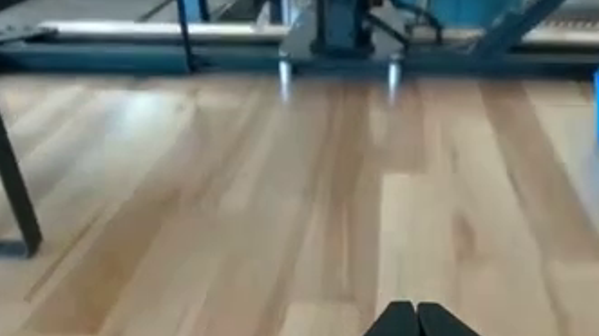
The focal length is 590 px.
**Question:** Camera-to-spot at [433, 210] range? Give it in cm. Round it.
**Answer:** 37 cm

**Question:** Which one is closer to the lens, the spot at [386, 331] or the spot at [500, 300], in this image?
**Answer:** the spot at [386, 331]

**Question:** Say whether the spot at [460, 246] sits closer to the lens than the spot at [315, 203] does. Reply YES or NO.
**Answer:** YES

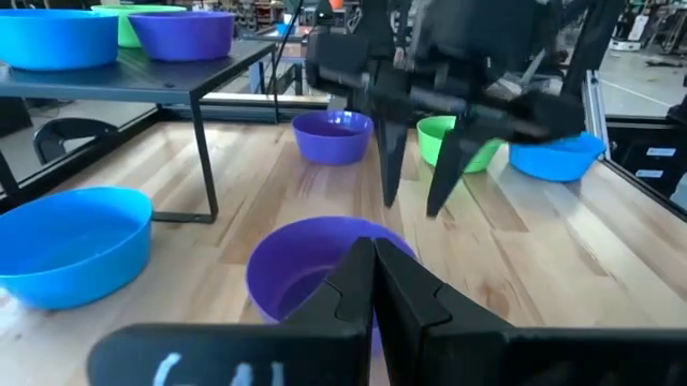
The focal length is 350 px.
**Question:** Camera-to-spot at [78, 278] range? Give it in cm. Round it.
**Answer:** 24 cm

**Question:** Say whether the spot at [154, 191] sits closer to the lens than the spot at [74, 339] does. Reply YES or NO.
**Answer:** NO

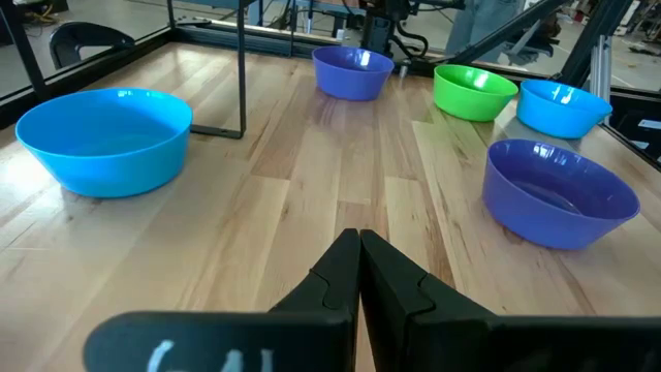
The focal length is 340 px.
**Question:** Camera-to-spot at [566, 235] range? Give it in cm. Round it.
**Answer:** 26 cm

